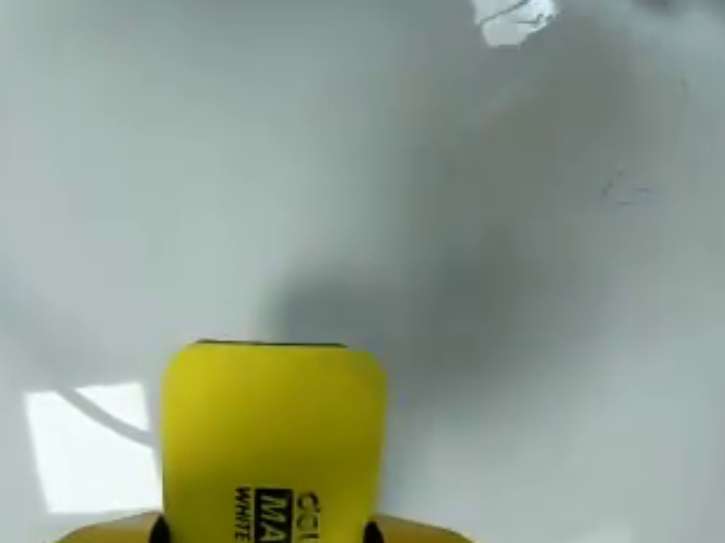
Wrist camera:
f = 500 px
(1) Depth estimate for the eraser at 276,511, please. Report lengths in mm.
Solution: 98 millimeters
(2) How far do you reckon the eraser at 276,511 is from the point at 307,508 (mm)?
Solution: 7 millimeters
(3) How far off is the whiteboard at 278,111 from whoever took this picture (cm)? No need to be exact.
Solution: 20 centimeters
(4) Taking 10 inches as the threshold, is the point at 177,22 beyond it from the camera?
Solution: No
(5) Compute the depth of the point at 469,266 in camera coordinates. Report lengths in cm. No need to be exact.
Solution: 21 centimeters
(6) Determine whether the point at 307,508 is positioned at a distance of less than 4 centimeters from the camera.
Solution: No
